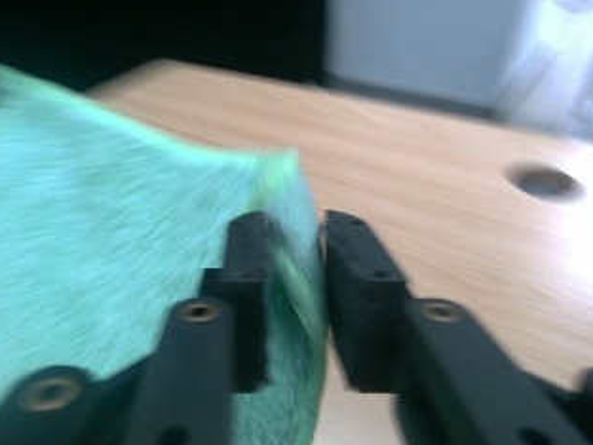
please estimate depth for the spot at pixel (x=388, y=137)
44.4 cm
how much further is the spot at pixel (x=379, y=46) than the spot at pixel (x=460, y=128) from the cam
122.7 cm
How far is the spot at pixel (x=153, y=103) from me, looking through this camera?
55.4 cm
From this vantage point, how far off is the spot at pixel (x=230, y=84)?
59.0 cm
